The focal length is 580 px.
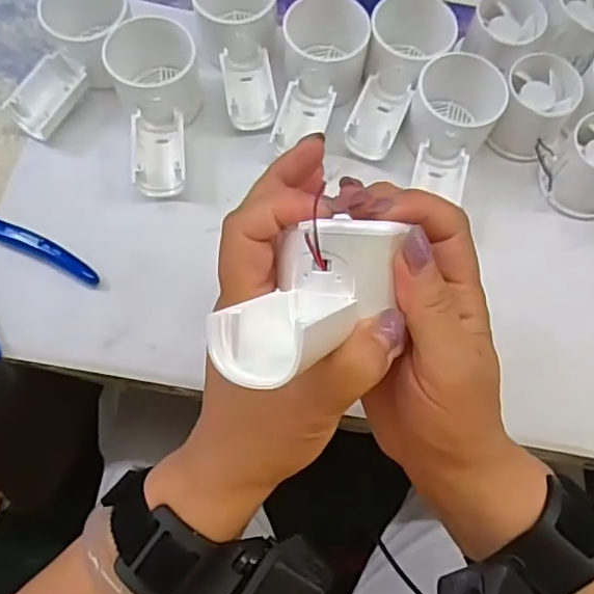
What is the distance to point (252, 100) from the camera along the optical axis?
16.81 inches

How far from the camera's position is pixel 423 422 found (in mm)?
240

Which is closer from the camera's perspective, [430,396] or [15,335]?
[430,396]

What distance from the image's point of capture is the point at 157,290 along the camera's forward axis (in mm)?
390

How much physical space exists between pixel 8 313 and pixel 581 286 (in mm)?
378

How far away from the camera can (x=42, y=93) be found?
0.413 meters

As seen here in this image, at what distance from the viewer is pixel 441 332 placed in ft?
0.741

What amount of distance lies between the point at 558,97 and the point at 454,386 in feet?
0.919

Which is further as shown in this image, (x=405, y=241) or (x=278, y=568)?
(x=278, y=568)

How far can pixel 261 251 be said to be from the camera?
0.235 metres

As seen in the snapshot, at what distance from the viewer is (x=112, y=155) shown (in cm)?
41.4

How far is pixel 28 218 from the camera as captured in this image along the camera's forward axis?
15.23 inches

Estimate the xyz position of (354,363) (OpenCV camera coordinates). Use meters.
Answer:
(0.021, 0.025, 0.214)

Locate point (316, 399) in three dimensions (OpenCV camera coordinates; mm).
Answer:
(7, 38, 220)

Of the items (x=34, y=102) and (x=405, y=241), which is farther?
(x=34, y=102)

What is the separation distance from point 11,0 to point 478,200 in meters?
0.392

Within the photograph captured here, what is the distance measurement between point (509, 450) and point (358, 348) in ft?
0.320

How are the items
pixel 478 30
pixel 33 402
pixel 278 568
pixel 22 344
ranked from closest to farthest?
pixel 278 568, pixel 22 344, pixel 478 30, pixel 33 402

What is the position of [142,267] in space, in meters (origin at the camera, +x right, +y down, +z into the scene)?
(-0.103, -0.020, 0.392)

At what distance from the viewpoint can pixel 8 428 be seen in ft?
2.508

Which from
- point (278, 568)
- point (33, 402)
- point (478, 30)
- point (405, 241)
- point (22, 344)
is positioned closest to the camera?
point (405, 241)

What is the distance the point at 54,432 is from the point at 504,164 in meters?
0.657

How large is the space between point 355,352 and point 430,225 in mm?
62
